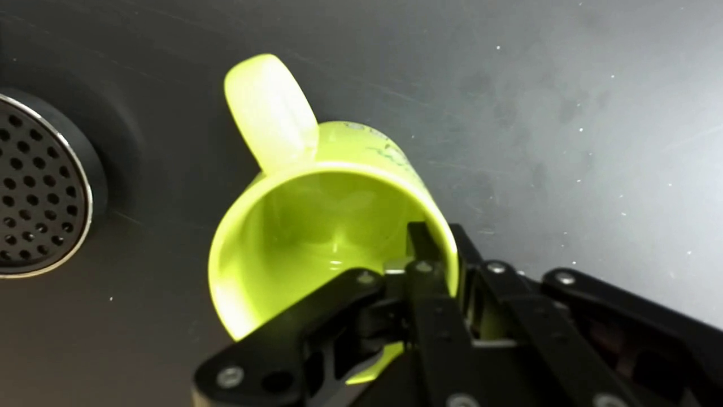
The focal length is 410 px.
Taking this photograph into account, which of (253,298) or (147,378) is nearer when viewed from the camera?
(253,298)

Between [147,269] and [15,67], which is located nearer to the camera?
[15,67]

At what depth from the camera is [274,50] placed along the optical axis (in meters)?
0.20

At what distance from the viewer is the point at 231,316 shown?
146 mm

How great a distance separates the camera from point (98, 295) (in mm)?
247

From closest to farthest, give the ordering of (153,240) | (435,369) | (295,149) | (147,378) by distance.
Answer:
(435,369)
(295,149)
(153,240)
(147,378)

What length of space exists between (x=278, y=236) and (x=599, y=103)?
183 millimetres

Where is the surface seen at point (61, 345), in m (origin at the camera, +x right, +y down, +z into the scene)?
(-0.188, 0.087, 0.258)

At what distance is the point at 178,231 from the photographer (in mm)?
235

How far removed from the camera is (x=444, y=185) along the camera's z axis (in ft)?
0.77

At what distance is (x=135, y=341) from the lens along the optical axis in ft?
0.85

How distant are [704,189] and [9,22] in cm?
37.6

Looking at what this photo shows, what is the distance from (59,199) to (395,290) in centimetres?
17.1

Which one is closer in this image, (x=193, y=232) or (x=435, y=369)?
(x=435, y=369)

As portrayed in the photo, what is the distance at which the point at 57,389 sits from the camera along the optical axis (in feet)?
0.88

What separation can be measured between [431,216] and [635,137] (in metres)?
0.16

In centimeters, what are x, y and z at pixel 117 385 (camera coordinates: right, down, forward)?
(-16.0, 11.7, 27.0)

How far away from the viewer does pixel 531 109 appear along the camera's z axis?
221mm

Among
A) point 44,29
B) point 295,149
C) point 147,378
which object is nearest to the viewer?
point 295,149

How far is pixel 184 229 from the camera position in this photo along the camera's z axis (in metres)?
0.23

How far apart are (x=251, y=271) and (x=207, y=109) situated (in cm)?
9.5

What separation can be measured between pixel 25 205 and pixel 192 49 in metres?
0.11

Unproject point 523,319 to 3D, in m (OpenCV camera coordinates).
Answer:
(0.037, 0.026, 0.096)
